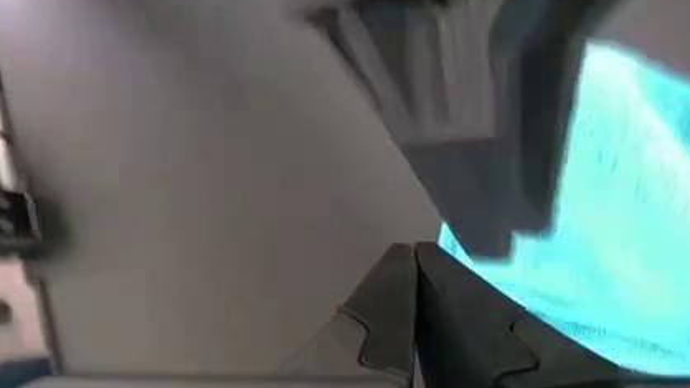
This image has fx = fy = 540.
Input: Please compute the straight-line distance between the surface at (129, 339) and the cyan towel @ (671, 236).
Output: 0.310 meters.
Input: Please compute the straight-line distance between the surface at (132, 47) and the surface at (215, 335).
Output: 0.220 meters.
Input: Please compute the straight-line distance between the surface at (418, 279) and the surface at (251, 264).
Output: 0.246 meters.
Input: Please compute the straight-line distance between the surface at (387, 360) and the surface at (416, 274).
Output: 0.029 meters.
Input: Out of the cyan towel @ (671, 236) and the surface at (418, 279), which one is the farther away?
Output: The cyan towel @ (671, 236).
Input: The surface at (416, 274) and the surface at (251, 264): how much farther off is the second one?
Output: 0.234 meters.
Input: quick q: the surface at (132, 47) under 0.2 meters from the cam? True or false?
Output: False.
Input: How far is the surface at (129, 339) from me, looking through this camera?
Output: 0.342 meters.
